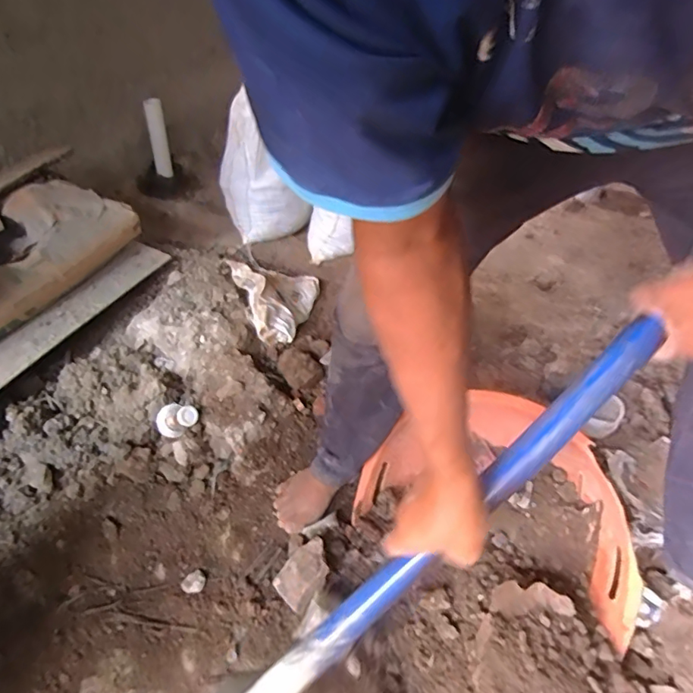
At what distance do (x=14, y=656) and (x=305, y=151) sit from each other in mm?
885

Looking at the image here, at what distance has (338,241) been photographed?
4.848 feet

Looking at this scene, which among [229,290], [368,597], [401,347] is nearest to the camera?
[401,347]

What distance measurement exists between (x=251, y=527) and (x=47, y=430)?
0.462 meters

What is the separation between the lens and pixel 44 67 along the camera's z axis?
120.4cm

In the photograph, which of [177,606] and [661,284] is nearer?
[661,284]

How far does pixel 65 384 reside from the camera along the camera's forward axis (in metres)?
1.038

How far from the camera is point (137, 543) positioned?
0.893m

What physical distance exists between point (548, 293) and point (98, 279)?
4.023ft

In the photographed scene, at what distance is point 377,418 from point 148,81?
141.5cm

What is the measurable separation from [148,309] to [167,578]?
0.631 meters

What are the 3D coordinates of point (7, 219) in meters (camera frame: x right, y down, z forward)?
(-0.848, -0.318, 1.132)

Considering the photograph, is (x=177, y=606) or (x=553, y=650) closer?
(x=553, y=650)

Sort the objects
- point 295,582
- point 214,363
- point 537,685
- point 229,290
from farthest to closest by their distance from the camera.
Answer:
point 229,290, point 214,363, point 295,582, point 537,685

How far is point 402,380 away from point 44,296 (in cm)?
99.8

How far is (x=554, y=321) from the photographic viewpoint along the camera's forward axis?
1345 mm

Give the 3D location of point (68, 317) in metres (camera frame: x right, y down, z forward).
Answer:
(-0.653, -0.069, 1.090)

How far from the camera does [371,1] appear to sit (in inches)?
7.24

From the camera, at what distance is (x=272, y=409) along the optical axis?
1.026m

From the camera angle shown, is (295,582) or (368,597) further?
(295,582)

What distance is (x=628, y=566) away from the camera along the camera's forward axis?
2.620ft

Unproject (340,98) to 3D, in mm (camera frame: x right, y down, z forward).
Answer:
(-3, -116, 222)

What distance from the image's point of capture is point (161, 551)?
0.886m
